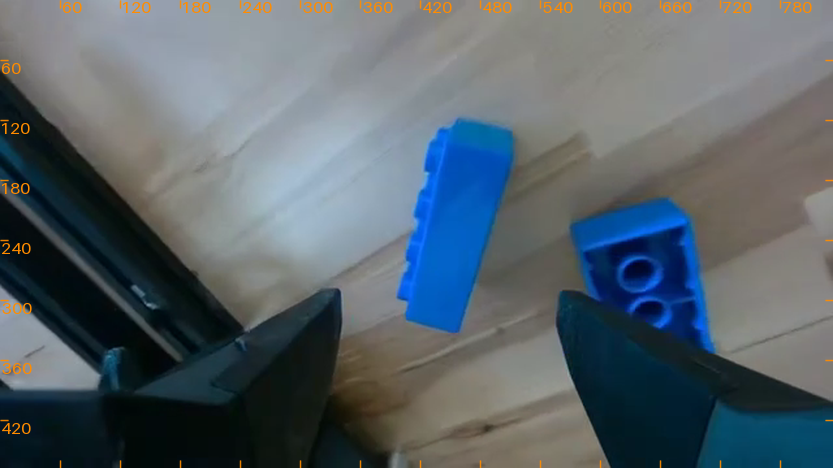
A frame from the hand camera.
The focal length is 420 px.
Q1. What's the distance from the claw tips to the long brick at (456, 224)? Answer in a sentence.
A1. The long brick at (456, 224) is located 2.6 centimeters from the end effector's fingertips.

